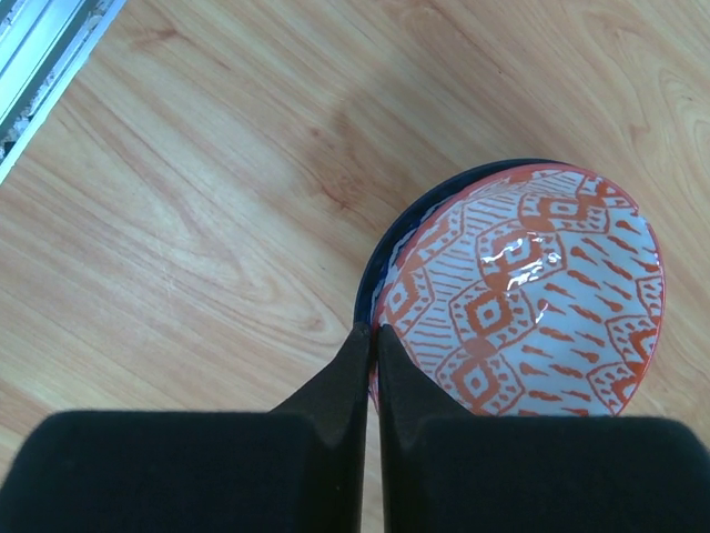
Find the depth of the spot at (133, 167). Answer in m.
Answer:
Roughly 0.200 m.
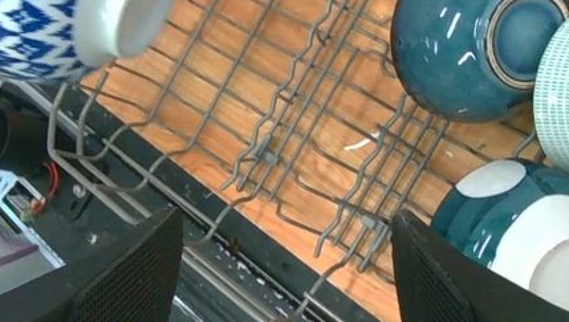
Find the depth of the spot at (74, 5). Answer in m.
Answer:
Roughly 0.221 m.
